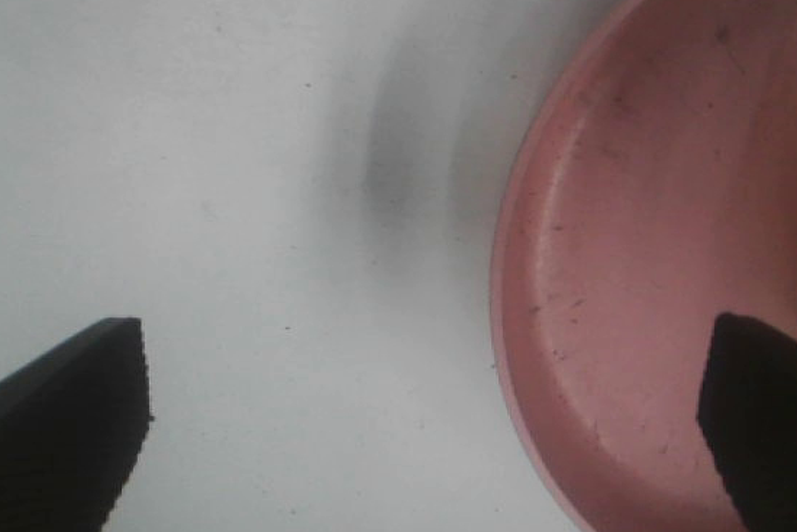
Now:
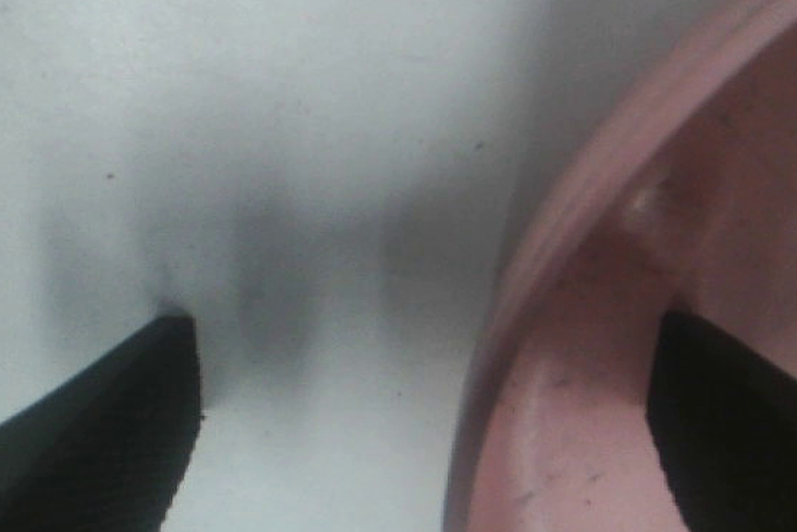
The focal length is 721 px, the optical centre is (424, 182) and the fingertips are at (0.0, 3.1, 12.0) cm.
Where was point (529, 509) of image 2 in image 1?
[538, 319]
